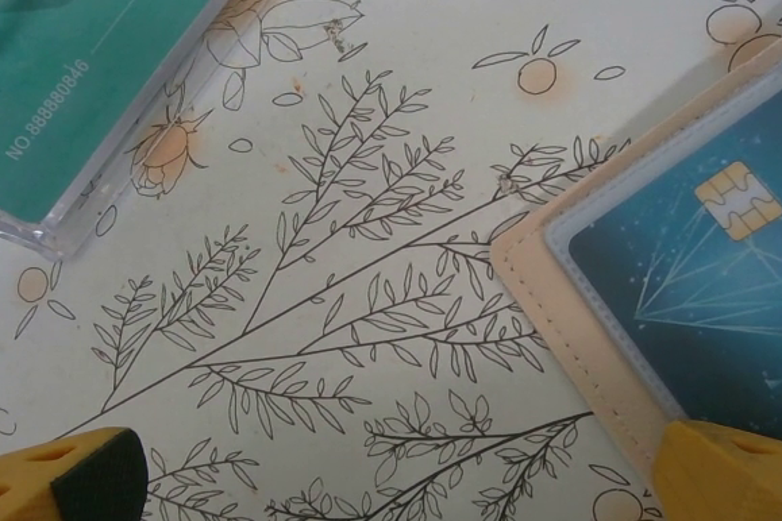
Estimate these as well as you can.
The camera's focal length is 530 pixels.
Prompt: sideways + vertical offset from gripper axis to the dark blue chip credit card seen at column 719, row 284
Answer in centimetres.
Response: right 5.6 centimetres and up 2.7 centimetres

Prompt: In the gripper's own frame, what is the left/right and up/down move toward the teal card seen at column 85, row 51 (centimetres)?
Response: left 7.0 centimetres and up 6.2 centimetres

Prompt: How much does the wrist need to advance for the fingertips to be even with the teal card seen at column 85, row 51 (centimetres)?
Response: 5.4 centimetres

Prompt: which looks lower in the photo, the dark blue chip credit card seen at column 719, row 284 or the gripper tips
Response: the gripper tips

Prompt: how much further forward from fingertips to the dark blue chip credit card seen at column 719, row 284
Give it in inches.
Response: 0.5 inches

